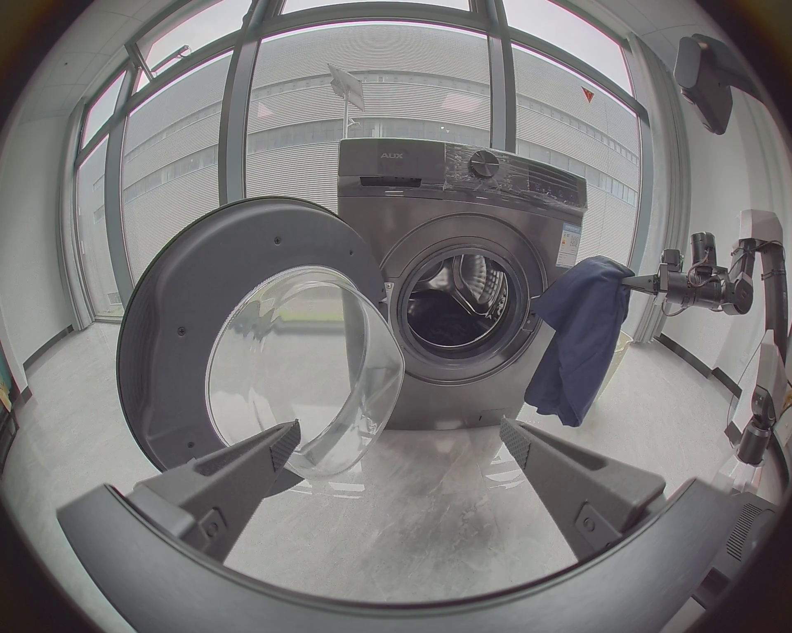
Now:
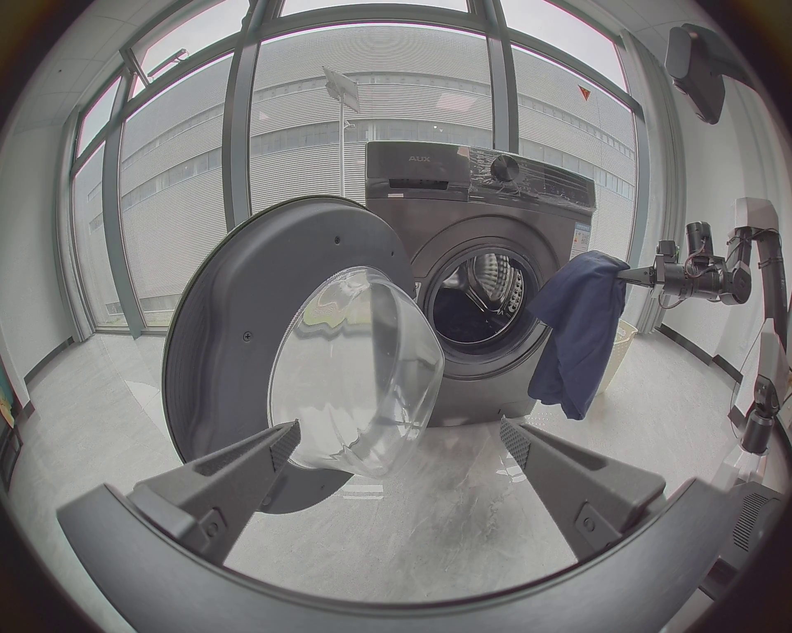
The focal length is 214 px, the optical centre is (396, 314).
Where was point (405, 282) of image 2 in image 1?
[368, 281]
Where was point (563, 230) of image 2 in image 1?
[549, 231]
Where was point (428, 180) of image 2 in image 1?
[400, 177]
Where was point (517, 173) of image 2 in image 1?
[497, 170]
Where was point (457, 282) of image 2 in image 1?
[445, 283]
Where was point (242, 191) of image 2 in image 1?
[237, 188]
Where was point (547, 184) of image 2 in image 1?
[531, 181]
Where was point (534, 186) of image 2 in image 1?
[517, 183]
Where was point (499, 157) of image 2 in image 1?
[477, 153]
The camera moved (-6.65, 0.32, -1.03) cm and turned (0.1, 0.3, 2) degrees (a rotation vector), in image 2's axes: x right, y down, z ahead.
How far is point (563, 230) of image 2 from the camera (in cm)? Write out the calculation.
Same point in image 1: (549, 231)
Lens distortion: too large to triangulate
Depth ≈ 42.6 cm
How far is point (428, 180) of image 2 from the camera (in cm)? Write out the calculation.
Same point in image 1: (400, 177)
Lens distortion: too large to triangulate
Depth ≈ 37.9 cm
